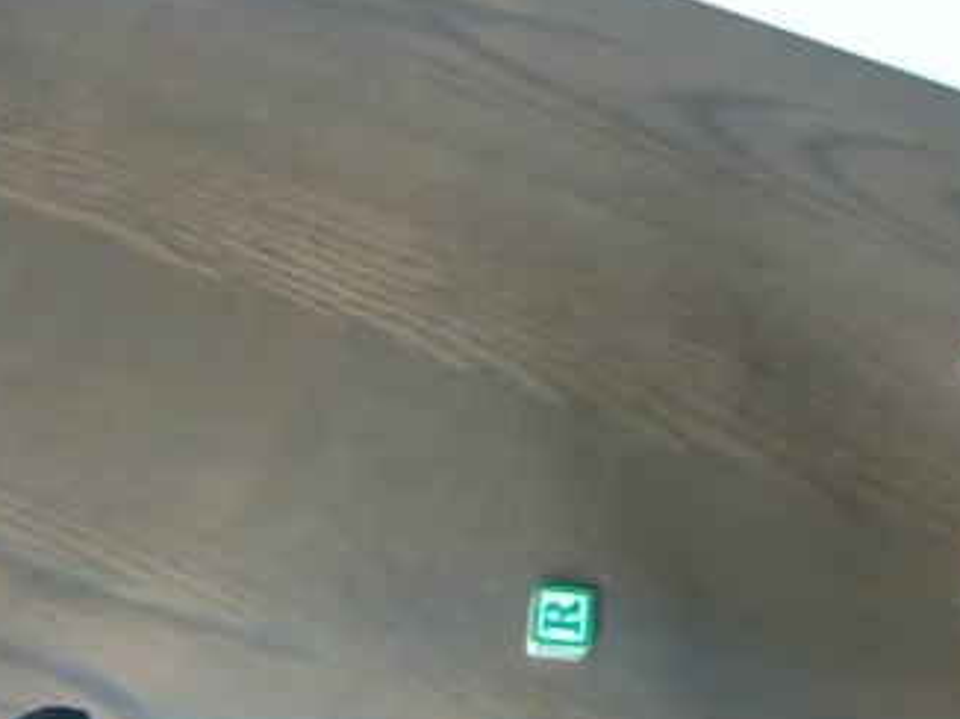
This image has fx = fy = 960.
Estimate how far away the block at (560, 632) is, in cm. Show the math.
Real span ≈ 3.7 cm
Endpoints: (557, 659), (568, 583)
Span in the image = √((568 − 557)² + (659 − 583)²) = 77 px
Distance from the camera = focal length × real span / span in the image = 960 × 3.7 / 77 = 46.1 cm
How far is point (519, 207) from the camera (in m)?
0.610
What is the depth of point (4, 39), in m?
0.630
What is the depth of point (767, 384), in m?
0.573
